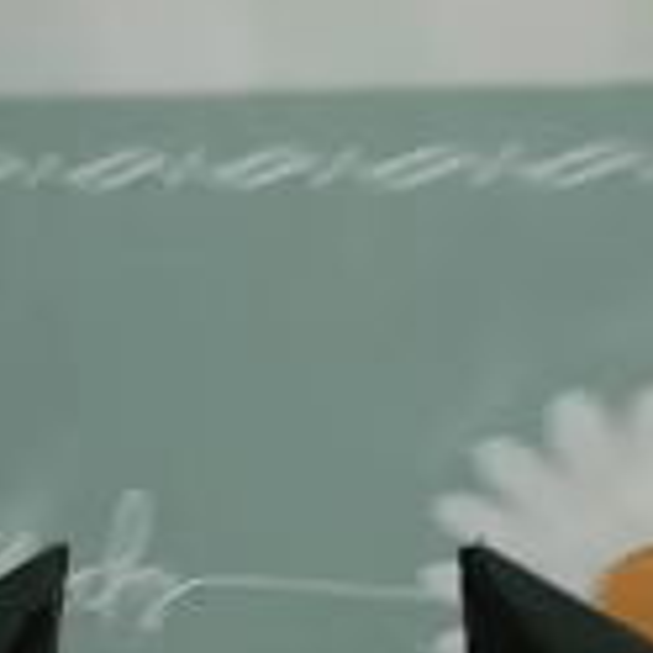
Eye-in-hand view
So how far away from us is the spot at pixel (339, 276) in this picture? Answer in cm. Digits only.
29.7
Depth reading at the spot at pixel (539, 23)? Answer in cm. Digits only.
28.2
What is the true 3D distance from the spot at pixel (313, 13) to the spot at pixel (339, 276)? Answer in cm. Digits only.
6.3
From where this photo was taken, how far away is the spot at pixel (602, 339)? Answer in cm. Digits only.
29.2
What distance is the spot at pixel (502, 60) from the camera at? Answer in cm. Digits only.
28.4
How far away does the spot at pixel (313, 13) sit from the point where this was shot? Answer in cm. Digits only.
28.6
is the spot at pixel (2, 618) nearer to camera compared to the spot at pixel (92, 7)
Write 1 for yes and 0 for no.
1
